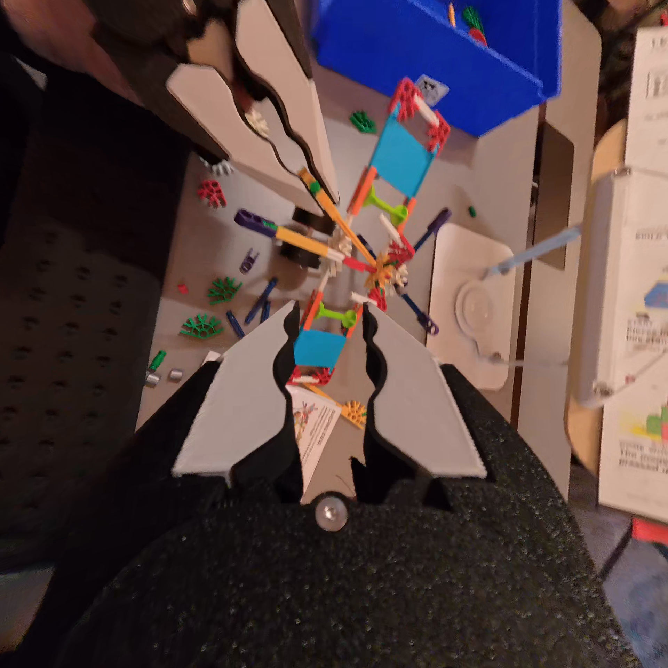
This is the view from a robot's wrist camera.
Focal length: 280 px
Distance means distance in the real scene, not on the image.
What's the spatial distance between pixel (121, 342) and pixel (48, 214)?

10.5 cm

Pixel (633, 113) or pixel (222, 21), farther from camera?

pixel (633, 113)

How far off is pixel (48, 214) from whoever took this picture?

20.7 cm

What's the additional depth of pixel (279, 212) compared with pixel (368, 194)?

7.2 cm

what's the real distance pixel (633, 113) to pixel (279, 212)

34.6 cm

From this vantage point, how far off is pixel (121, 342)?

22.4 cm

